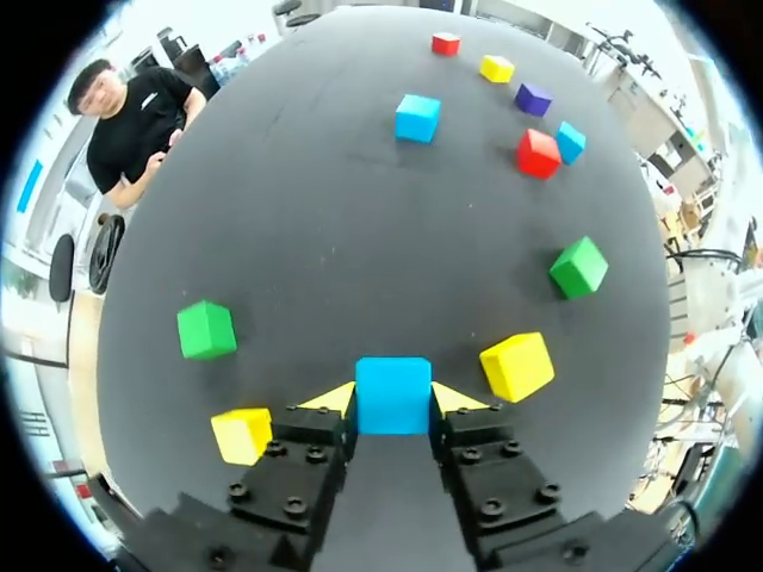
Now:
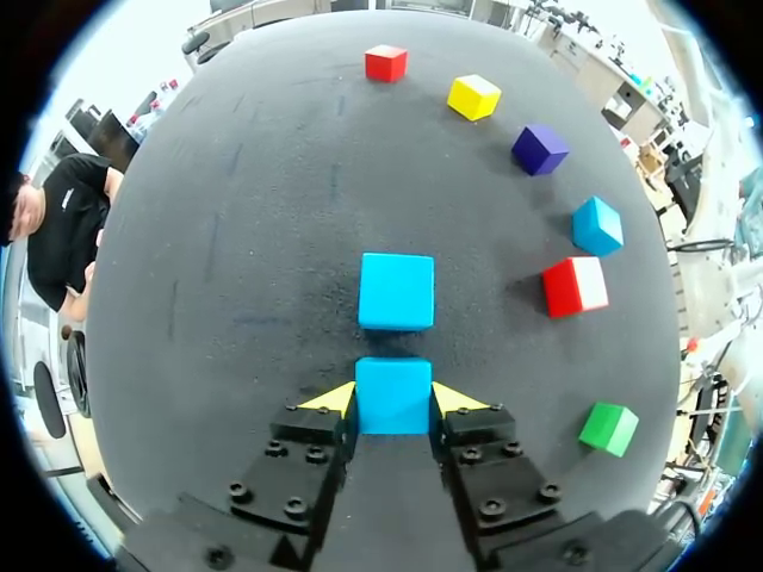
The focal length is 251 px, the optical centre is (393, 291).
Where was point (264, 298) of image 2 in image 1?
[340, 121]
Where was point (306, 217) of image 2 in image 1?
[377, 97]
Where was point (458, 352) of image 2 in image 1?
[448, 161]
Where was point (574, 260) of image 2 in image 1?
[531, 132]
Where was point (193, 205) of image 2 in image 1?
[304, 86]
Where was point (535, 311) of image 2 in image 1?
[508, 164]
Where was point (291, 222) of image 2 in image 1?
[368, 97]
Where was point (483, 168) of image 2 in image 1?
[489, 101]
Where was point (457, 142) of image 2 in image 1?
[476, 88]
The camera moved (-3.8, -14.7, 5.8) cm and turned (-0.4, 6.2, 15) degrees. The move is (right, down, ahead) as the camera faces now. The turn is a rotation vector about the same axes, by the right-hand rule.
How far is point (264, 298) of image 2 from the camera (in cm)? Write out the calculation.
In image 1: (340, 121)
Lens distortion: too large to triangulate
Depth by eye ≈ 12.9 cm
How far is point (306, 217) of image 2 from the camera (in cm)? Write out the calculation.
In image 1: (377, 97)
Lens distortion: too large to triangulate
Depth by eye ≈ 14.1 cm
